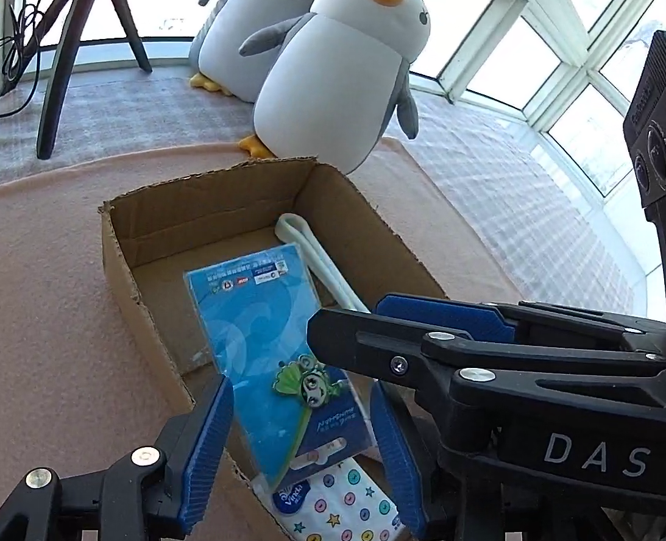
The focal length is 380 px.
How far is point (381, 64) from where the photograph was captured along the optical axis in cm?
29.7

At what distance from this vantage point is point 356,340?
0.101m

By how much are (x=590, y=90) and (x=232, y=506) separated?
5.889 feet

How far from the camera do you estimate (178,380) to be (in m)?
0.144

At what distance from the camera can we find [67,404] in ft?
0.541

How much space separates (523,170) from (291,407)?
915 mm

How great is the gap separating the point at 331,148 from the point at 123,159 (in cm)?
18.9

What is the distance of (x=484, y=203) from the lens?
1.890 feet

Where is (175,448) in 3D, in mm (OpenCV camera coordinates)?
(-37, 43, 77)

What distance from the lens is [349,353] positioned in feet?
0.344

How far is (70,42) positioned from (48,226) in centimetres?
16.5

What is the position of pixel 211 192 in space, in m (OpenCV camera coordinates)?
(-0.080, -0.052, 0.236)

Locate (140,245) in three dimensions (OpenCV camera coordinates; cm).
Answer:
(-12.4, -1.7, 22.0)

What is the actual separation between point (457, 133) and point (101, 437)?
79.5cm

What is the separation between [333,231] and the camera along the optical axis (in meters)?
0.302

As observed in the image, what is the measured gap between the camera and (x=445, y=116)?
2.528 ft

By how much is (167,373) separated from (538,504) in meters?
0.154

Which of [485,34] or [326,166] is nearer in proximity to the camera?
[326,166]

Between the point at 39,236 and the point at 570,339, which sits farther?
the point at 39,236

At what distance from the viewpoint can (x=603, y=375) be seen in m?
0.067

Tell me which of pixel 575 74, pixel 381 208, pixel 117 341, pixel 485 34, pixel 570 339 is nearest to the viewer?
pixel 570 339

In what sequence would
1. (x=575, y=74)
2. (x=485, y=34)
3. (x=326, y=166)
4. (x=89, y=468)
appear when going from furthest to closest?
(x=575, y=74) → (x=485, y=34) → (x=326, y=166) → (x=89, y=468)

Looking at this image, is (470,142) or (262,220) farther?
(470,142)
